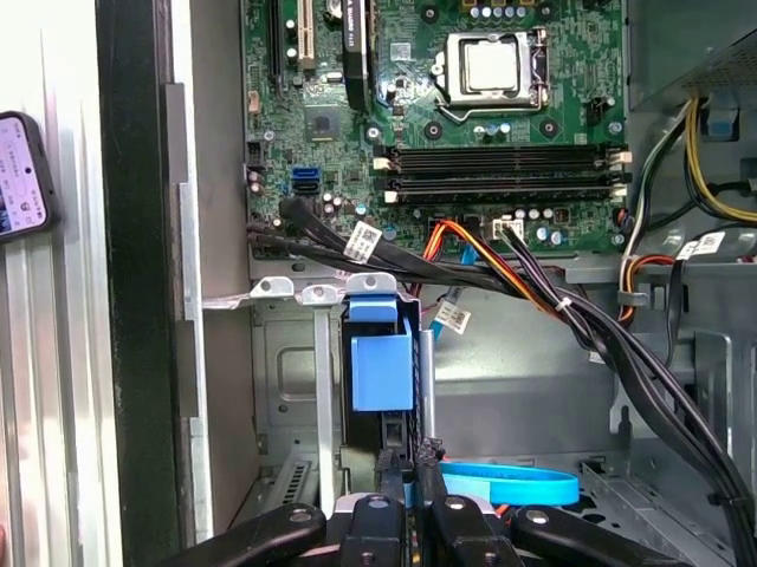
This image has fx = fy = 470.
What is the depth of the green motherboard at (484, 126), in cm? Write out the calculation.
Actual size ≈ 24.2 cm
Endpoints: (247, 126), (623, 126)
Apparent size = 623 − 247 = 376 px
Depth = focal length × actual size ÷ apparent size = 470 × 24.2 ÷ 376 = 30.2 cm
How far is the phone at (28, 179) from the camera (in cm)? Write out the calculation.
Actual size ≈ 7.7 cm
Endpoints: (28, 116), (28, 233)
Apparent size = 233 − 116 = 117 px
Depth = focal length × actual size ÷ apparent size = 470 × 7.7 ÷ 117 = 30.9 cm
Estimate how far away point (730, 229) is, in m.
0.31
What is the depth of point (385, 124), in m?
0.30
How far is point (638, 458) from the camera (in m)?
0.31
